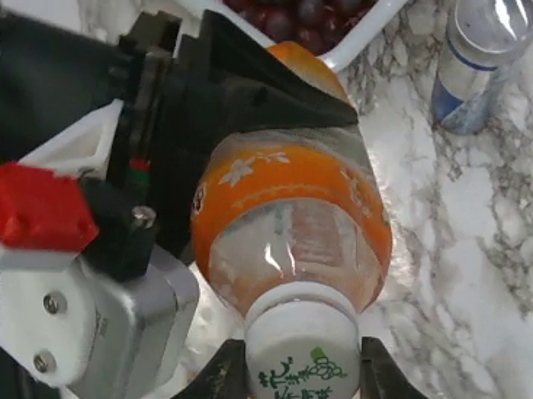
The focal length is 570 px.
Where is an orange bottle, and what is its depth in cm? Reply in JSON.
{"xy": [289, 221], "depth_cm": 16.8}
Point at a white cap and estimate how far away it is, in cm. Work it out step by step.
Pixel: (302, 330)
Opposite edges: (246, 350), (359, 350)
Size in the image = 359 - 246 = 113 px
Real size ≈ 2.7 cm
Distance = focal length · real size / size in the image = 570 · 2.7 / 113 = 13.6 cm
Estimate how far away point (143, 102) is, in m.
0.164
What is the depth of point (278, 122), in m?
0.211
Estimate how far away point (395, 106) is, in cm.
46.5
